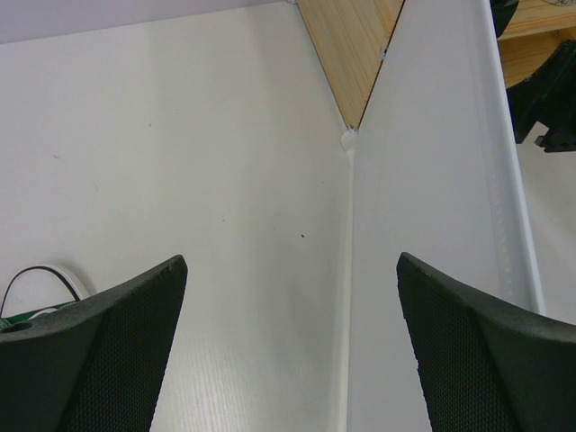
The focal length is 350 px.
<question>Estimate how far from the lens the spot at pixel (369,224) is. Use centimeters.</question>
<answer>The depth is 37 centimeters.</answer>
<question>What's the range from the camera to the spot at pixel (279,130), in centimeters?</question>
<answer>Around 51 centimeters.</answer>
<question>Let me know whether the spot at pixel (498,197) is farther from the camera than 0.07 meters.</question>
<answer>Yes</answer>
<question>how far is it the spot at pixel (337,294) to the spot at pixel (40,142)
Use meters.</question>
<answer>The distance is about 0.45 meters.</answer>
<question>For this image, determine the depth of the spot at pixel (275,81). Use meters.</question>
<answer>I'd estimate 0.54 meters.</answer>
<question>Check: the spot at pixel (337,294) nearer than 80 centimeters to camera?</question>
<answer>Yes</answer>
